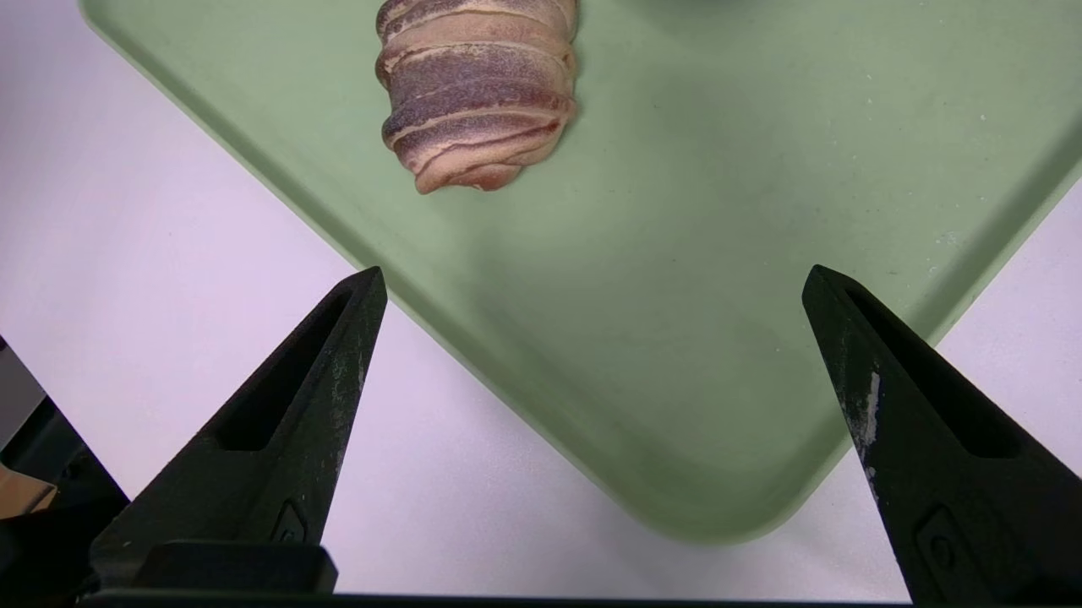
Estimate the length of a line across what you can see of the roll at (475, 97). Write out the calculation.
True size: about 6.1 cm
Edges: (389, 97), (573, 97)
Size in pixels = 573 - 389 = 184 px
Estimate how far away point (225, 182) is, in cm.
23.9
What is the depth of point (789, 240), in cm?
17.9
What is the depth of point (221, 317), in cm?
23.0
